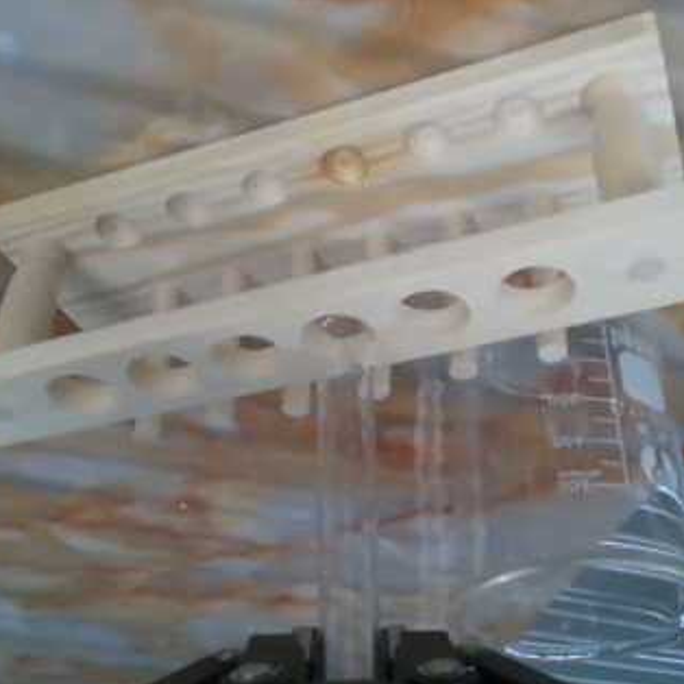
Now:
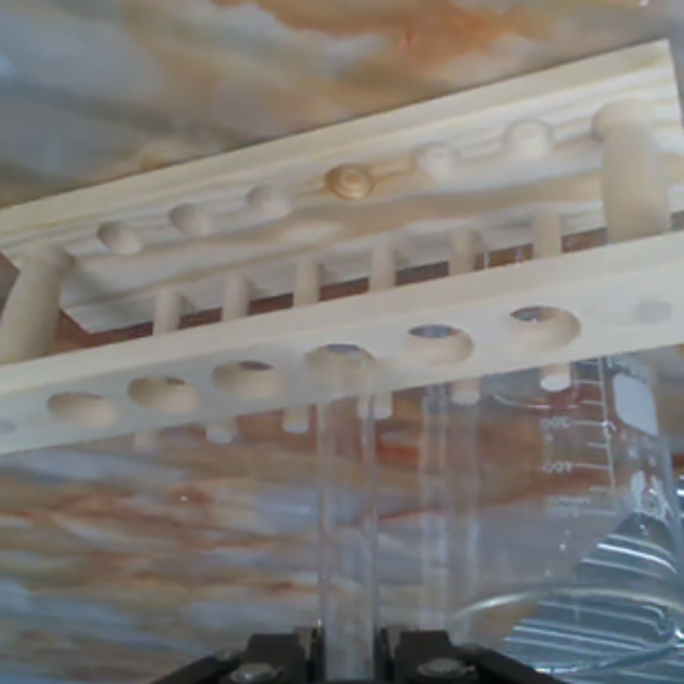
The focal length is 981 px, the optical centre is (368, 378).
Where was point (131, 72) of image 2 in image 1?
[136, 47]
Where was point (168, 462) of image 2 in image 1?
[168, 467]
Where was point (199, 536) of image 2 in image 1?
[198, 547]
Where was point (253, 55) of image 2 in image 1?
[258, 27]
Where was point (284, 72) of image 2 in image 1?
[288, 45]
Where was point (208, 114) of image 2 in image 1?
[212, 90]
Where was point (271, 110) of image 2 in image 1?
[275, 84]
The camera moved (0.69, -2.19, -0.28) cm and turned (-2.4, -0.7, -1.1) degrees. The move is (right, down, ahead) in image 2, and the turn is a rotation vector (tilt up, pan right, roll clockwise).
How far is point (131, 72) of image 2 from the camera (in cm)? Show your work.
Match in image 1: (136, 47)
Lens distortion: small
Corrected for the turn = (136, 47) rotated by (2.4, 0.7, 1.1) degrees = (152, -3)
Disparity in y = -3 - 72 = -75 px
Pixels from centre = -3 - 378 = -381 px
Depth = (focal length * move down - pixels from centre * move ahead) / disparity = (981 * (-2.19) - (-381) * (-0.28)) / (-75) = (-2148.39 - 106.68) / (-75) = -2255.07 / (-75) = 30.1 cm
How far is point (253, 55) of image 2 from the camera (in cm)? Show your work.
Match in image 1: (258, 27)
Lens distortion: small
Corrected for the turn = (258, 27) rotated by (2.4, 0.7, 1.1) degrees = (276, -22)
Disparity in y = -22 - 55 = -77 px
Pixels from centre = -22 - 378 = -400 px
Depth = (focal length * move down - pixels from centre * move ahead) / disparity = (981 * (-2.19) - (-400) * (-0.28)) / (-77) = (-2148.39 - 112) / (-77) = -2260.39 / (-77) = 29.4 cm
